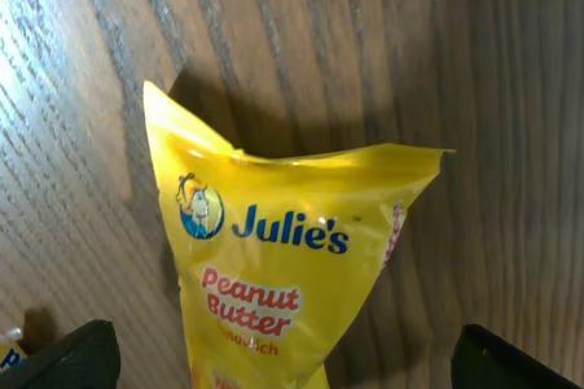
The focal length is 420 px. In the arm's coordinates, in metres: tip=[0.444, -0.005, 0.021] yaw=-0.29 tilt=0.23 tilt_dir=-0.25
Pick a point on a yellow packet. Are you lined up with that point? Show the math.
Yellow packet: at (284, 226)
Where the gripper would land: (278, 345)
Error right in the image ≈ 0.002 m
Error up in the image ≈ 0.030 m
Image right, in the arm's axes = (cos(yaw), sin(yaw)) = (cos(-0.29), sin(-0.29)) = (0.958, -0.286)
Image up, in the arm's axes = (-sin(yaw), cos(yaw)) = (0.286, 0.958)
Move = error right * image right + error up * image up = 0.002 * (0.958, -0.286) + 0.030 * (0.286, 0.958) = (0.010, 0.028) m
Goal = tip + move = (0.444, -0.005) + (0.010, 0.028) = (0.454, 0.023) m
Length of the move = sqrt(0.010^2 + 0.028^2) = 0.030 m
Lined up (within 0.02 m)? 0.030 >= 0.02, so no
